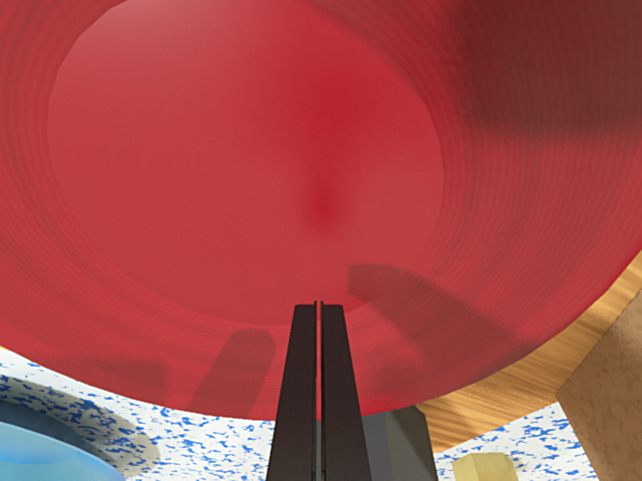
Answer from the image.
How far is the plate seen at x=310, y=187 away from the surface at x=387, y=328, in meters? Tell me briefly.
Just about 0.067 m.
How far is the surface at x=379, y=472 away from the nut seen at x=484, y=468, in meters? Tell me briefly.
Just about 0.142 m.
How far is the surface at x=354, y=76 away from the surface at x=364, y=420, in meters? Tell me briefly.
Just about 0.147 m.
How far is the surface at x=27, y=212 away from the surface at x=150, y=359, in meters? Tell me briefly.
Just about 0.070 m.
